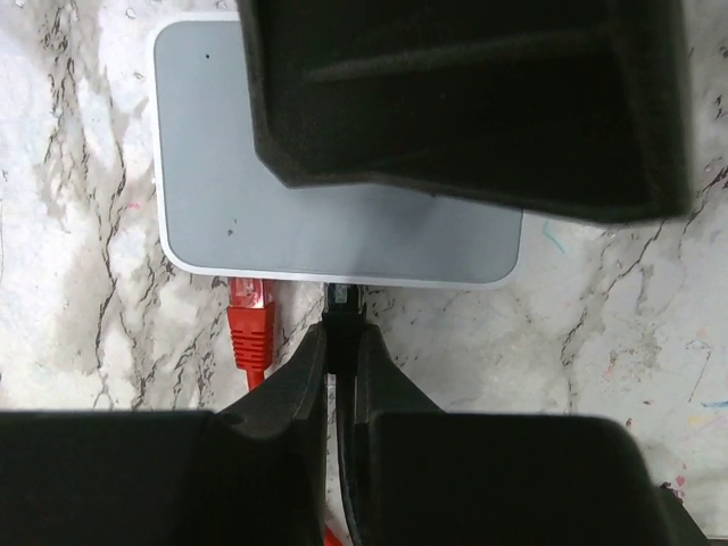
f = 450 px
How far away from the viewer does the point at (687, 487) sit?
A: 275 millimeters
B: 148 millimeters
=> B
depth check: the point at (414, 393) vs the point at (42, 206), which is farther
A: the point at (414, 393)
B: the point at (42, 206)
=> B
What distance separates the point at (600, 357) from the camera?
A: 70 millimeters
B: 600 millimeters
C: 144 millimeters
D: 294 millimeters
=> C
Which is more close to camera, the point at (170, 399) or the point at (250, 309)?
A: the point at (250, 309)
B: the point at (170, 399)
=> A
From where this photo was taken, how far away is the point at (280, 296)?
A: 57 millimeters
B: 155 millimeters
C: 94 millimeters
D: 256 millimeters
=> B
Distance from the point at (170, 399) to the point at (42, 206)?
A: 31 millimeters
B: 51 millimeters
C: 85 millimeters
D: 143 millimeters
=> C
how far apart the point at (414, 393) and the point at (250, 309)
A: 70 millimeters
B: 143 millimeters
=> A
